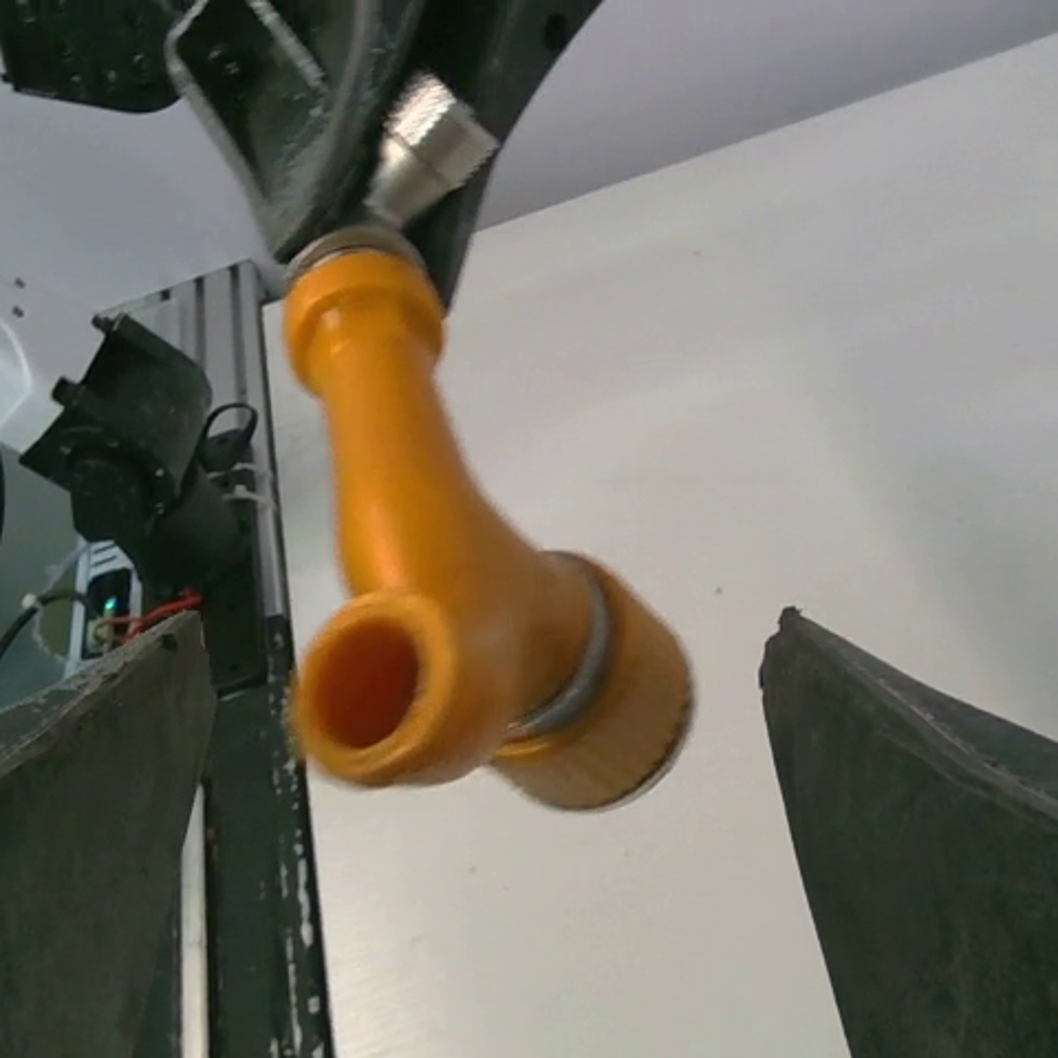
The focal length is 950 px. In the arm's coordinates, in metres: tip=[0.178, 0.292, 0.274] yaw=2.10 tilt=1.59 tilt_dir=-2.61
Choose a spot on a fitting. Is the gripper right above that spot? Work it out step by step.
Fitting: at (494, 660)
Going straight down, the gripper lands at: (489, 637)
Offset right in the picture ≈ 0.010 m
Offset up in the picture ≈ -0.027 m
Picture right, in the arm's axes = (cos(yaw), sin(yaw)) = (cos(2.10), sin(2.10)) = (-0.505, 0.863)
Picture up, in the arm's axes = (-sin(yaw), cos(yaw)) = (-0.863, -0.505)
Move = offset right × picture right + offset up × picture up = 0.010 × (-0.505, 0.863) + (-0.027) × (-0.863, -0.505) = (0.018, 0.022) m
Target = tip + move = (0.178, 0.292) + (0.018, 0.022) = (0.196, 0.314) m
Length of the move = √(0.018² + 0.022²) = 0.028 m
Lined up (within 0.02 m)? 0.028 ≥ 0.02, so no
